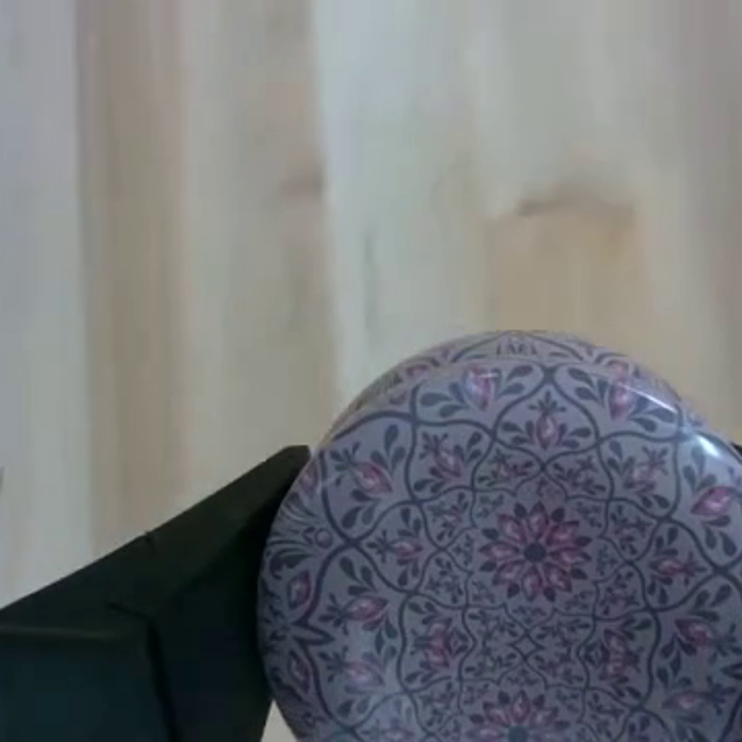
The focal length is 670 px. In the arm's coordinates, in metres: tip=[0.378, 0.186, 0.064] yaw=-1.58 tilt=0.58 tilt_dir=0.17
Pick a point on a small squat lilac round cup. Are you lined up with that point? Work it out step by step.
Small squat lilac round cup: pixel (530, 541)
Spot straight below the gripper: (525, 480)
Offset right in the image: about 0.001 m
Offset up in the image: about -0.008 m
Image right, in the arm's axes = (cos(yaw), sin(yaw)) = (cos(-1.58), sin(-1.58)) = (-0.009, -1.000)
Image up, in the arm's axes = (-sin(yaw), cos(yaw)) = (1.000, -0.009)
Move = offset right * image right + offset up * image up = 0.001 * (-0.009, -1.000) + (-0.008) * (1.000, -0.009) = (-0.008, -0.001) m
New position = tip + move = (0.378, 0.186) + (-0.008, -0.001) = (0.370, 0.185) m
Length of the move = sqrt((-0.008)^2 + (-0.001)^2) = 0.008 m
Lined up (within 0.02 m)? 0.008 < 0.02, so yes
